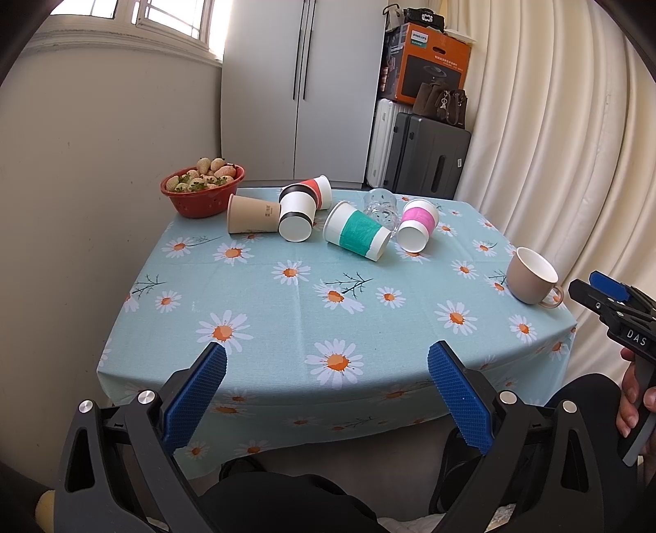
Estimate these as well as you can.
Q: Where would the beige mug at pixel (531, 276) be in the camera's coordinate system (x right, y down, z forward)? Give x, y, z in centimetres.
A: (33.5, 0.3, 32.3)
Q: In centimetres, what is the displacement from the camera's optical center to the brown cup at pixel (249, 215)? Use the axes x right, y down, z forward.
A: (-13.3, -9.8, 39.7)
